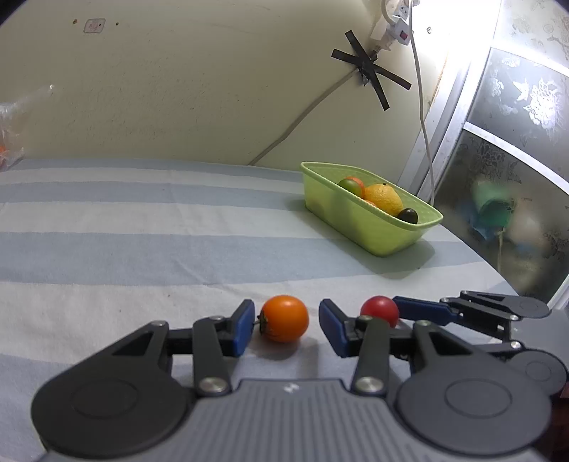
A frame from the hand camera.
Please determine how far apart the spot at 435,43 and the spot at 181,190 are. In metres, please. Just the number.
0.672

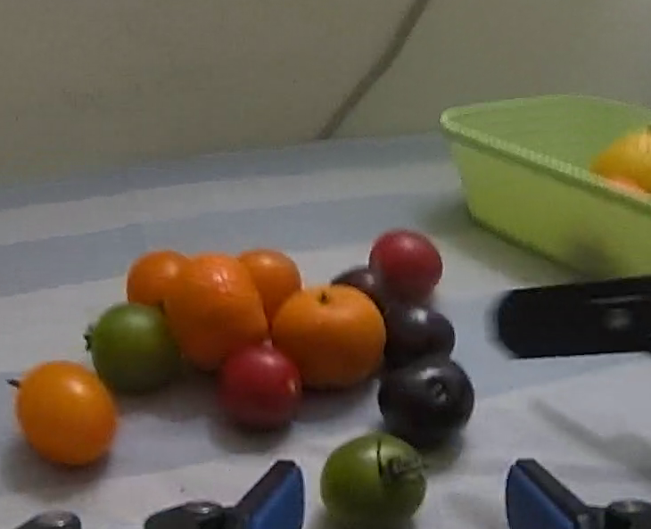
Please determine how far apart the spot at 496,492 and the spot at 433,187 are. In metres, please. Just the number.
0.246

